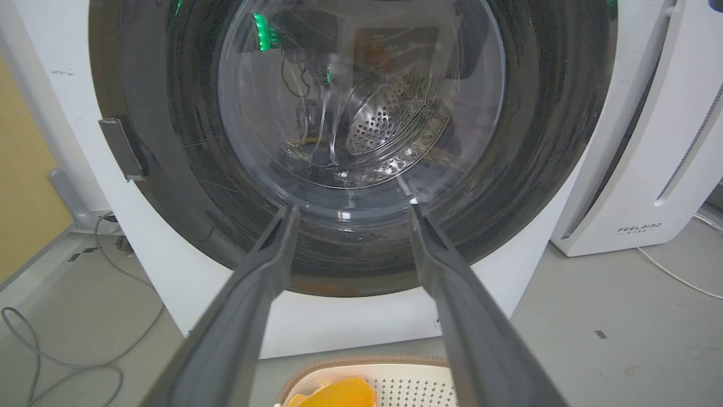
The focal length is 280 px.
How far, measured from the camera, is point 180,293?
1.297 feet

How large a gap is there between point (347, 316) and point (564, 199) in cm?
38.1

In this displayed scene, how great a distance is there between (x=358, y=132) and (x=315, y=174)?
0.078 m

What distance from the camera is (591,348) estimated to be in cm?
53.7

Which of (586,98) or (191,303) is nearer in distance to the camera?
(586,98)

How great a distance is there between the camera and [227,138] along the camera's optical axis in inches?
12.01

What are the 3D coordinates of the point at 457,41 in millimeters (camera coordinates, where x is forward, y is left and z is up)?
(289, -108, 166)

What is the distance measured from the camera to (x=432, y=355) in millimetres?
530

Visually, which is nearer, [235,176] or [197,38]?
[197,38]

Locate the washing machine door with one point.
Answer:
[361,142]

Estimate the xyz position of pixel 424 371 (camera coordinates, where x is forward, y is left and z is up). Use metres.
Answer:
(0.392, -0.097, -0.253)

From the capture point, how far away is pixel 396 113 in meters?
0.338

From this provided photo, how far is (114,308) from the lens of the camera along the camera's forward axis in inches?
25.26

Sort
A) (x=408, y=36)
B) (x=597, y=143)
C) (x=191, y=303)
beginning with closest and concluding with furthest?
1. (x=408, y=36)
2. (x=191, y=303)
3. (x=597, y=143)

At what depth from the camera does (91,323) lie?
609 mm

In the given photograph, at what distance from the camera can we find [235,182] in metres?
0.314

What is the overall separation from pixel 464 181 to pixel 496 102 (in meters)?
0.099

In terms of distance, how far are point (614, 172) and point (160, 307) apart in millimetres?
1100
